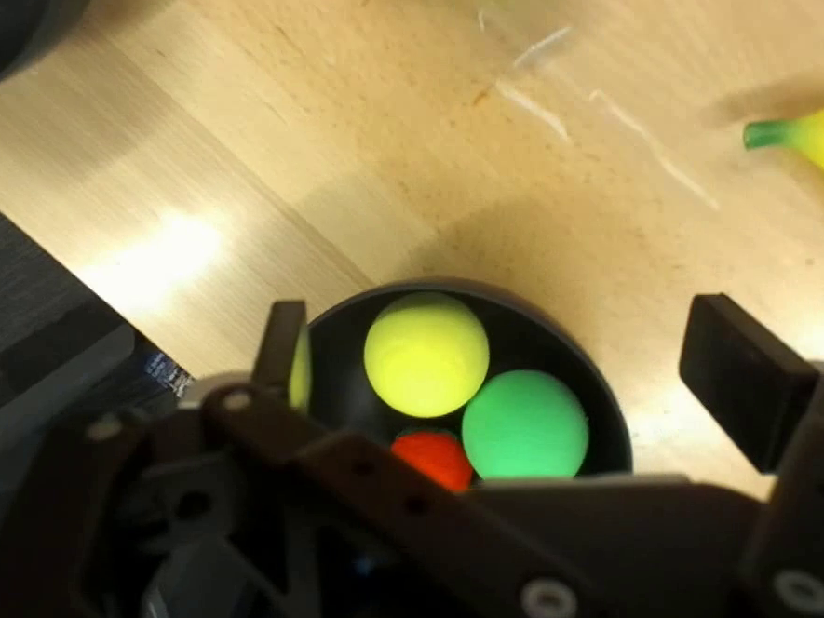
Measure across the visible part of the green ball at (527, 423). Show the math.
Actual span: about 5.8 cm
Edges: (462, 425), (587, 422)
Span in the image = sqrt((587 - 462)^2 + (425 - 422)^2) = 125 px
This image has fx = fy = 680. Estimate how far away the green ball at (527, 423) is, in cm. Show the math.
Distance = focal length * actual span / span in the image = 680 * 5.8 / 125 = 31.6 cm
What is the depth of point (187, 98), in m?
0.34
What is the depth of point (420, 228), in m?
0.34
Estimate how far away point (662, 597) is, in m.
0.08
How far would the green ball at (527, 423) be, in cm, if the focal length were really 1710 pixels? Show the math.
Distance = focal length * actual span / span in the image = 1710 * 5.8 / 125 = 79.3 cm
